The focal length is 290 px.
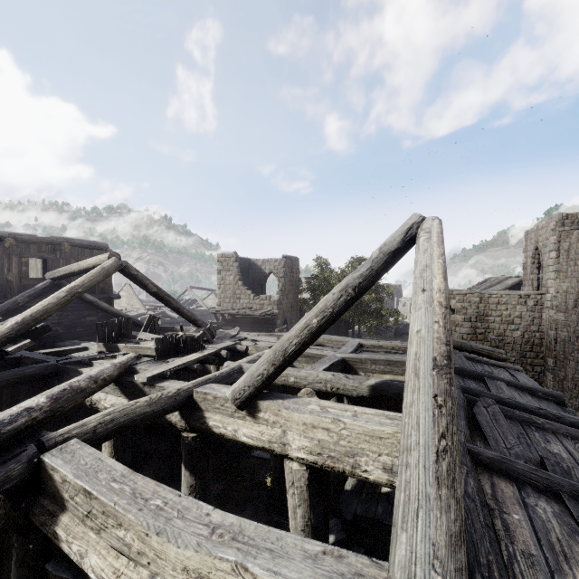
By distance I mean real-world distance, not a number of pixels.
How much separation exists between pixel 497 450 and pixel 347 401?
482cm

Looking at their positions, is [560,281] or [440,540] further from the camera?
[560,281]

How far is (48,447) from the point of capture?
3.57 m

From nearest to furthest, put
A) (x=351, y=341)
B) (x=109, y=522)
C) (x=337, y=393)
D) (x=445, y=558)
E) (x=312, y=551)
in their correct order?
(x=445, y=558) < (x=312, y=551) < (x=109, y=522) < (x=337, y=393) < (x=351, y=341)

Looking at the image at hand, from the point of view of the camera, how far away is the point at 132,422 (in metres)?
4.51

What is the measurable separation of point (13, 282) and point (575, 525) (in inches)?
710

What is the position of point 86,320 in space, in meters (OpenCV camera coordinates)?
(-9.04, 1.39, 12.88)

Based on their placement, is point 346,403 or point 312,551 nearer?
point 312,551

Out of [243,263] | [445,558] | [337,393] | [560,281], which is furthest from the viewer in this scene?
[243,263]

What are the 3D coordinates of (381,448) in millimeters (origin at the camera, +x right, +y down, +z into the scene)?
(1268, 2193, 3998)

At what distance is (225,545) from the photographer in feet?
7.32

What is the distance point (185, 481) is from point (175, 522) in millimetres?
3569

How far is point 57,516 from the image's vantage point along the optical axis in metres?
3.10

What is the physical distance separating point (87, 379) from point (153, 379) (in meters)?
1.36

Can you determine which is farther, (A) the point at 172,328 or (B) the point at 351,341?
(A) the point at 172,328

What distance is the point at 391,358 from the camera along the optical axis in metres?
7.79

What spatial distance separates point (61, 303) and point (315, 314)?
23.7 ft

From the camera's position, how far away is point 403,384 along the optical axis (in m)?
5.52

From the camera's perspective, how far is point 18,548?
3.30 metres

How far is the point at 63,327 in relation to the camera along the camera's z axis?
12.1 metres

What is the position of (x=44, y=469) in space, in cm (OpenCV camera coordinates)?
(-280, 206, 331)

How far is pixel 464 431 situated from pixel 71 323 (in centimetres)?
1442

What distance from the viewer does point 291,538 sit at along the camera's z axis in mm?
2266
